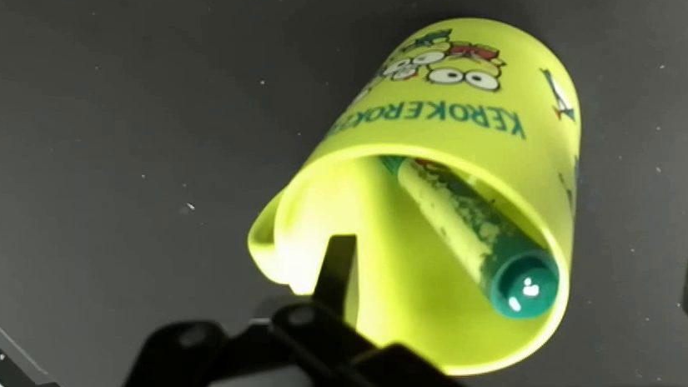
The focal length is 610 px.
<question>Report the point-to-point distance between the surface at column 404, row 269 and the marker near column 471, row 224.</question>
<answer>5.7 centimeters</answer>
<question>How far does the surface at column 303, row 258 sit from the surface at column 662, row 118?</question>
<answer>14.2 centimeters</answer>
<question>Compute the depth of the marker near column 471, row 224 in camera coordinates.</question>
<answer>16.8 centimeters</answer>
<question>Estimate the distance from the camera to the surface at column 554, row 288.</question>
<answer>14.8 centimeters</answer>
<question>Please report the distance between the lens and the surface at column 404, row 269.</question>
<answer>22.0 centimeters</answer>
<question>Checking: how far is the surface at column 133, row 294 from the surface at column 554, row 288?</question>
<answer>32.4 centimeters</answer>
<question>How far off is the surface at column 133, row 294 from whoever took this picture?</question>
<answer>41.0 centimeters</answer>
